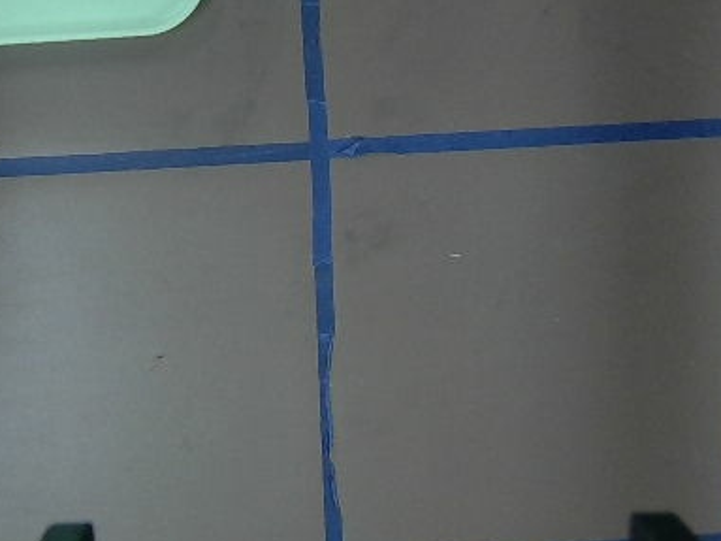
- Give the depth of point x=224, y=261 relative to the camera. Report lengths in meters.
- About 0.479m from the camera.
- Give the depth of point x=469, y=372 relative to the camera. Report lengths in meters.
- About 0.506m from the camera.
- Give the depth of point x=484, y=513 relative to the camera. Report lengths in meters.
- About 0.524m from the camera.
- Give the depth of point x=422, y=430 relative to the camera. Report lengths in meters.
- About 0.510m from the camera.
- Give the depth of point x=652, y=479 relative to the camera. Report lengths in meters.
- About 0.531m from the camera.
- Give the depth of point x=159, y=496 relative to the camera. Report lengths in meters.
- About 0.502m from the camera.
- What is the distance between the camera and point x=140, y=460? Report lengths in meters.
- That's 0.496m.
